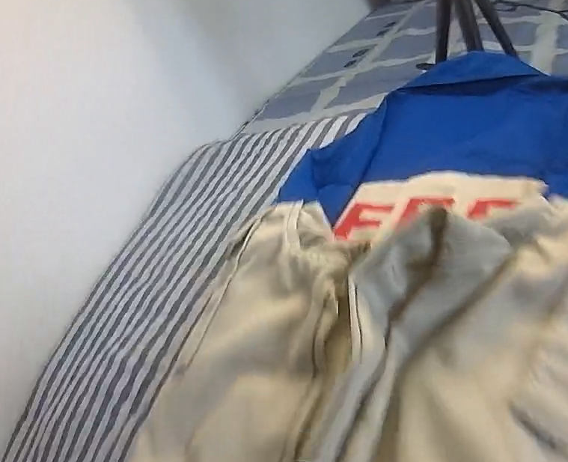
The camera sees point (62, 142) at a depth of 53.2 cm.
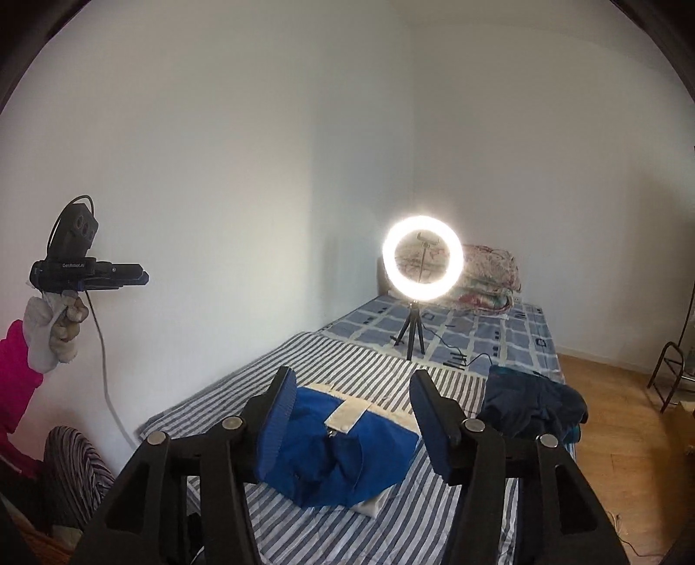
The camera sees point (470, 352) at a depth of 92.9 cm.
